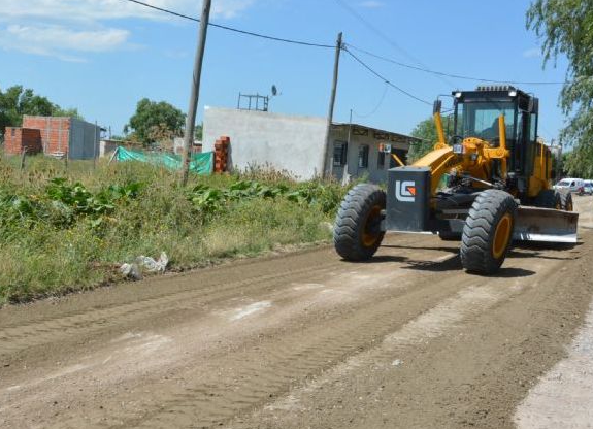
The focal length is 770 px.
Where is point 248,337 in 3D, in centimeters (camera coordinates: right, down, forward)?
(-47, 120, 752)

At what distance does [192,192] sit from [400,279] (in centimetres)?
624

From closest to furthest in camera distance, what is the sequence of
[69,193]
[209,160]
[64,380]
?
[64,380] < [69,193] < [209,160]

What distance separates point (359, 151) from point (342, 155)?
6.53 feet

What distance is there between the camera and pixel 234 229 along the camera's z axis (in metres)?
15.1

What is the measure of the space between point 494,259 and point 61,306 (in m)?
6.82

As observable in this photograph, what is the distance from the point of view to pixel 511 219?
12623 mm

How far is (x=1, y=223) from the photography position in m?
10.9

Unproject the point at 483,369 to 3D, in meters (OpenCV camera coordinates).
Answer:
(1.63, 1.36, 6.82)

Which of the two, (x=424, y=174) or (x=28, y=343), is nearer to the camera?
(x=28, y=343)

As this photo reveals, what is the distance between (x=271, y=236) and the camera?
15.7 metres

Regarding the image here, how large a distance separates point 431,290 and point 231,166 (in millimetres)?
30641

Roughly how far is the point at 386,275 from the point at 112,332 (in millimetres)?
5478

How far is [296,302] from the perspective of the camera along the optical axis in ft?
30.9

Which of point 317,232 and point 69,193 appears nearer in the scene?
point 69,193

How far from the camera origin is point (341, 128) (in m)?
39.7

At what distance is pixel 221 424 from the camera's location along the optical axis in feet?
17.0

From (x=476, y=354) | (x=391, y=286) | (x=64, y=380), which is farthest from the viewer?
(x=391, y=286)

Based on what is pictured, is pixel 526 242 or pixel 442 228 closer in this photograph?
pixel 442 228

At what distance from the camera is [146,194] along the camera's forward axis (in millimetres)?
14296

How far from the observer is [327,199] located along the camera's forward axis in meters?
20.8

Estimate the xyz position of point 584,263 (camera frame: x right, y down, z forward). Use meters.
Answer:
(5.37, 0.91, 14.61)

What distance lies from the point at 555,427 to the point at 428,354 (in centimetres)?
181
